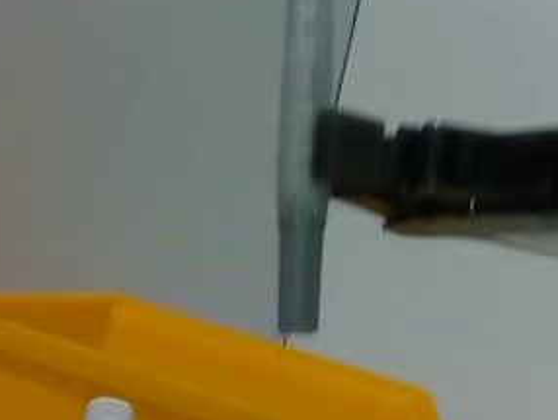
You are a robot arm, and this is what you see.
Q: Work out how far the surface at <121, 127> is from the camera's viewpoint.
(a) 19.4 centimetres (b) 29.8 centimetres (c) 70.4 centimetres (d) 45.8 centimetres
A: c
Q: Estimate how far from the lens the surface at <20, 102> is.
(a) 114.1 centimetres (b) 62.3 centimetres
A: b
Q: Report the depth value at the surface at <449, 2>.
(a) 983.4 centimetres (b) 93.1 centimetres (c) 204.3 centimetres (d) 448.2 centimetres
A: b
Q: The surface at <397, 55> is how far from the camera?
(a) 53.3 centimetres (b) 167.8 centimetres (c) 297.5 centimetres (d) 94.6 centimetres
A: d
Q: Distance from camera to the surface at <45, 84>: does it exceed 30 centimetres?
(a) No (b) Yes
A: b
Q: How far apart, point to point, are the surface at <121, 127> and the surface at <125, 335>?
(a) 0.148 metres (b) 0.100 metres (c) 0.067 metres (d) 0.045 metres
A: a
